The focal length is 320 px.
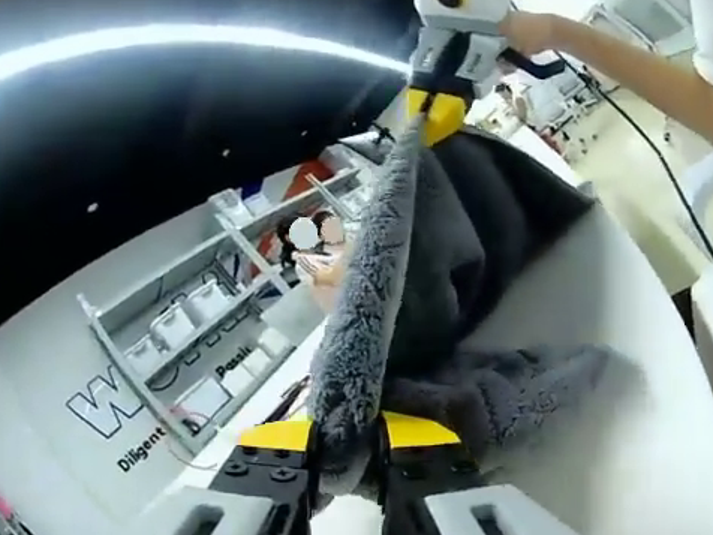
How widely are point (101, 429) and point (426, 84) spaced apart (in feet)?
9.284

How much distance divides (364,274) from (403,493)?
89 millimetres

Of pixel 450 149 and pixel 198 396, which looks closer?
pixel 450 149

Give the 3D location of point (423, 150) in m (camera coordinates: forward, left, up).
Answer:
(0.213, -0.048, 0.084)

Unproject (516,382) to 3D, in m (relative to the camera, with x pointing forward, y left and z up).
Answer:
(0.155, -0.091, -0.064)

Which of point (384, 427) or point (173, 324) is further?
point (173, 324)

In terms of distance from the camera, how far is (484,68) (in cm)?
20.6

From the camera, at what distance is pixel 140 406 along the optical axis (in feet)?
6.360

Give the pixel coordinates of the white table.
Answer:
(637, 412)

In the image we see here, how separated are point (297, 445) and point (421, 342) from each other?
12.4cm

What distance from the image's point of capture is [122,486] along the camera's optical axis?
57.44 inches

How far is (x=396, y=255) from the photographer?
142mm

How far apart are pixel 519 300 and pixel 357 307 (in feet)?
0.656

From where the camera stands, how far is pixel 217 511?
0.161 feet

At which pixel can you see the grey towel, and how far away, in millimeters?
[375,292], 129 millimeters

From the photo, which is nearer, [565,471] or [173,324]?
[565,471]

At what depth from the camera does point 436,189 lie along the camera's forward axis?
0.689ft

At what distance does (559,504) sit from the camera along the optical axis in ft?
0.277

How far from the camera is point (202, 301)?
87.67 inches
